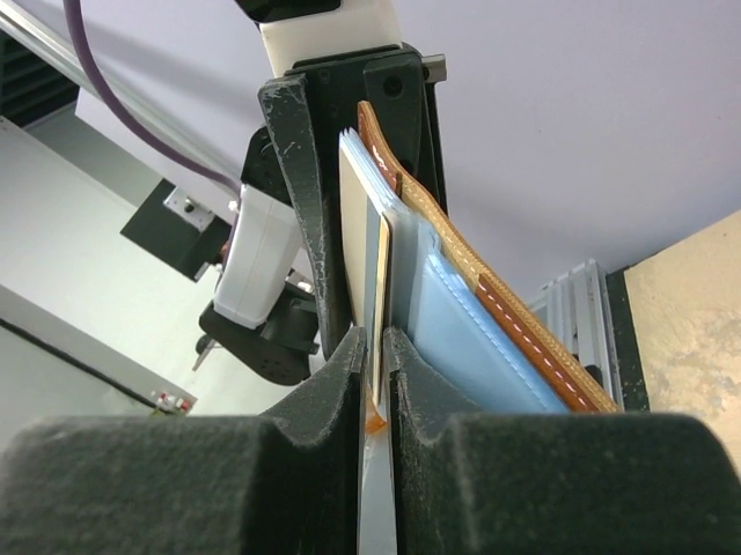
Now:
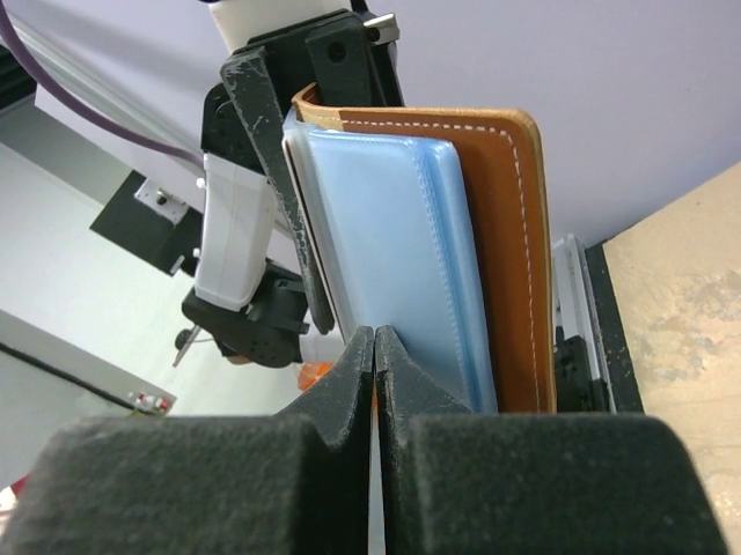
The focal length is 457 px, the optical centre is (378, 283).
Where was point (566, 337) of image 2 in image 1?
[582, 365]
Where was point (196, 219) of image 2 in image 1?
[221, 228]
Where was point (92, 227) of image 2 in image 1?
[122, 231]
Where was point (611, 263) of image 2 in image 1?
[632, 291]
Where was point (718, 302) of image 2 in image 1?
[739, 339]
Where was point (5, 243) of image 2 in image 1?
[44, 241]
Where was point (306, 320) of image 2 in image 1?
[316, 341]
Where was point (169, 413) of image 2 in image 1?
[189, 413]
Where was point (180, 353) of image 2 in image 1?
[200, 357]
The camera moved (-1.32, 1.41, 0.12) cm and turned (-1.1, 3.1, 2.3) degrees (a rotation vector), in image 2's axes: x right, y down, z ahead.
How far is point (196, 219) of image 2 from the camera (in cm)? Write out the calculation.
Same point in image 1: (221, 228)
Lens distortion: small
Corrected for the turn = (221, 228) rotated by (1.1, -3.1, -2.3) degrees = (190, 225)
Disparity in x = 190 − 196 = -6 px, too small to triangulate
Estimated depth ≈ 117.9 cm
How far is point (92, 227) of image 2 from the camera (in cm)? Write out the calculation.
Same point in image 1: (122, 231)
Lens distortion: small
Corrected for the turn = (122, 231) rotated by (1.1, -3.1, -2.3) degrees = (86, 231)
Disparity in x = 86 − 92 = -6 px, too small to triangulate
Estimated depth ≈ 109.7 cm
